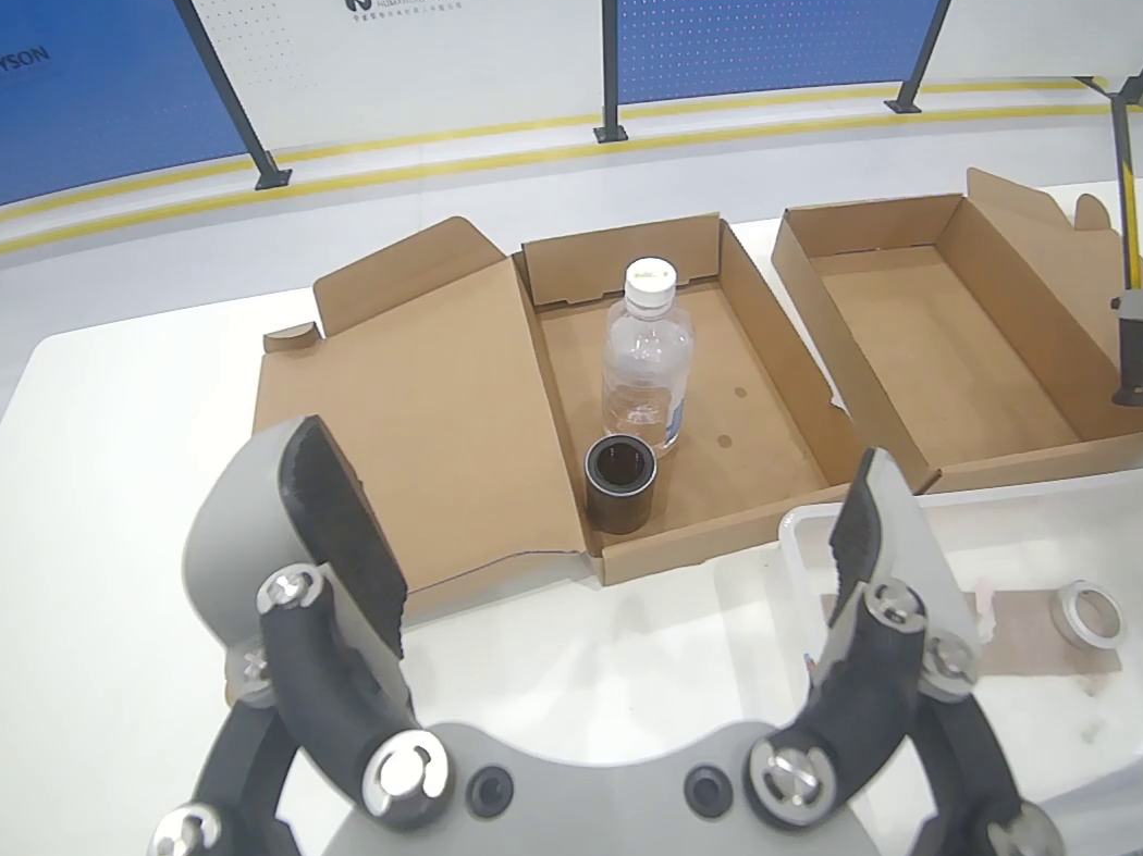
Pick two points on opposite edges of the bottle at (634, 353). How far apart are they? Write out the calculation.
True size ≈ 5.9 cm
Edges: (603, 349), (690, 361)
Size in pixels = √((690 - 603)² + (361 - 349)²) = 88 px
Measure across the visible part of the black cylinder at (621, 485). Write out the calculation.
True size ≈ 4.5 cm
Edges: (587, 485), (653, 485)
Size in pixels = 653 - 587 = 66 px
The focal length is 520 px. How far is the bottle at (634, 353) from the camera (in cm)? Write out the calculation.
Distance = focal length · true size / size in pixels = 520 · 5.9 / 88 = 34.9 cm
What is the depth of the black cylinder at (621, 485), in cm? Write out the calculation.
Distance = focal length · true size / size in pixels = 520 · 4.5 / 66 = 35.5 cm
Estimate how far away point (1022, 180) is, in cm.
211.2
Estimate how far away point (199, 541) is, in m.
0.089
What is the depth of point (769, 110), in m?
2.381
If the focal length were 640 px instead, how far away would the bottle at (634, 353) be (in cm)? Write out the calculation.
Distance = focal length · true size / size in pixels = 640 · 5.9 / 88 = 42.9 cm
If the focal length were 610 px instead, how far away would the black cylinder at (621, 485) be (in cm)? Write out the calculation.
Distance = focal length · true size / size in pixels = 610 · 4.5 / 66 = 41.6 cm
